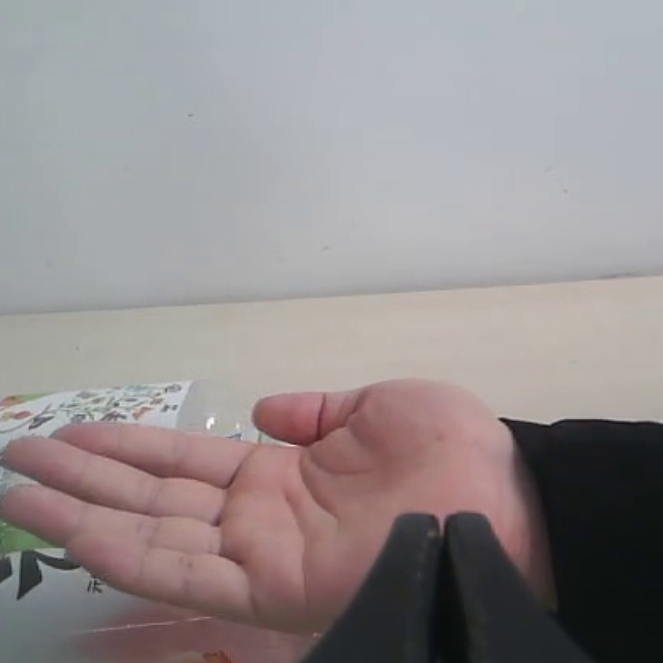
The gripper won't move. Which way, right or left in this image, does the bottle seen at column 34, row 638 have to travel to get in line with it? Answer in JSON.
=> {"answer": "right"}
Would 19 cm of travel straight ahead put the fingertips short of the bottle seen at column 34, row 638? Answer in JSON.
=> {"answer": false}
